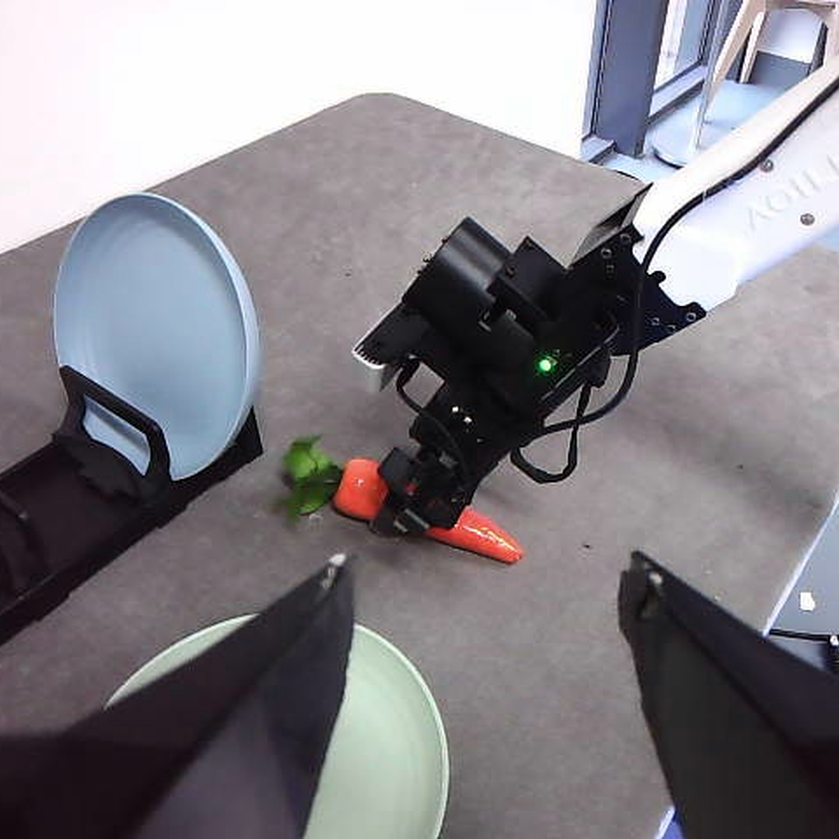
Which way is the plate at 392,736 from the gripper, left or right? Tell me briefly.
Hmm, left.
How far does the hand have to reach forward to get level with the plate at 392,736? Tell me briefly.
Roughly 254 mm.
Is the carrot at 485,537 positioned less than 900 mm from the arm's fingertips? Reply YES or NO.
YES
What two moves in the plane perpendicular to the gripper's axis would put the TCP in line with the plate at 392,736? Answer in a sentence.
To line the gripper up with the plate at 392,736 in its own frame, it should move 57 mm to the left and 262 mm down.
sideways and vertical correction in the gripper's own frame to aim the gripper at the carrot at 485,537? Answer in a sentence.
Go 4 mm to the left and 196 mm down.
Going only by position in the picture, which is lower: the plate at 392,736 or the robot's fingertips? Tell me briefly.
In the picture, the plate at 392,736 appears lower than the robot's fingertips.
